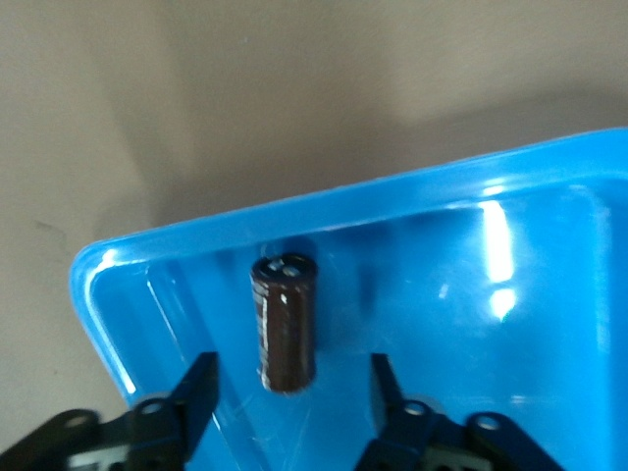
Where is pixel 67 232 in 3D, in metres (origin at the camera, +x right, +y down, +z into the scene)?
(-0.142, -0.004, 0.214)

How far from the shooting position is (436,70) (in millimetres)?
139

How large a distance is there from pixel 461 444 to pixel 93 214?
0.663 ft

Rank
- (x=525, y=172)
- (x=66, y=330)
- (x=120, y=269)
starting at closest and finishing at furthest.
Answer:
(x=525, y=172) → (x=120, y=269) → (x=66, y=330)

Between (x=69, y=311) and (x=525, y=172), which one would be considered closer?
(x=525, y=172)

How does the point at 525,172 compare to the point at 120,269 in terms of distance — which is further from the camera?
the point at 120,269

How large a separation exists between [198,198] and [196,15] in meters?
0.078

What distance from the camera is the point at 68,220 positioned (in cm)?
21.0

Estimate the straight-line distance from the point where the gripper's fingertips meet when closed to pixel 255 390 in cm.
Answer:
7.0

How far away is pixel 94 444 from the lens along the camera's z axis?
0.328ft

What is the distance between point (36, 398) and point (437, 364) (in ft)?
0.973

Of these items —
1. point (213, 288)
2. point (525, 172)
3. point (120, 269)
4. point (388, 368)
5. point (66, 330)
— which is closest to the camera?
point (525, 172)

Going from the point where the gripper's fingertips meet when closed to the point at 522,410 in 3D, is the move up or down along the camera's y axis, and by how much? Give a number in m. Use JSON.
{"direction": "down", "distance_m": 0.022}

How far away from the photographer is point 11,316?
25.5 cm

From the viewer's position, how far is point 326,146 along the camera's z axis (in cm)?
16.0

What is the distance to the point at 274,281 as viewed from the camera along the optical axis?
0.159 metres

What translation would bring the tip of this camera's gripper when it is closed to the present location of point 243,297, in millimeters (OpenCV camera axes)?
(-28, -32, 33)

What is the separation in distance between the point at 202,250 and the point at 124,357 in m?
0.094

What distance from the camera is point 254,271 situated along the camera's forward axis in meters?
0.164

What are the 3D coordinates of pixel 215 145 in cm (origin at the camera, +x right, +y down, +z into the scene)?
(-4.6, -4.3, 17.2)

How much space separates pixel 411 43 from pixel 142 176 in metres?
0.136

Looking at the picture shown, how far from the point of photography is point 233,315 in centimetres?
20.4

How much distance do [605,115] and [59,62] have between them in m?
0.227

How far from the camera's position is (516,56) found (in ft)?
0.432

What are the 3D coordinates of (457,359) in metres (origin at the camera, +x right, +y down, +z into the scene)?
(0.067, 0.057, 0.181)

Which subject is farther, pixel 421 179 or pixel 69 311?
pixel 69 311

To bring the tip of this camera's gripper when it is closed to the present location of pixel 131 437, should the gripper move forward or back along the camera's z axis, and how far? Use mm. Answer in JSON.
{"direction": "back", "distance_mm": 60}
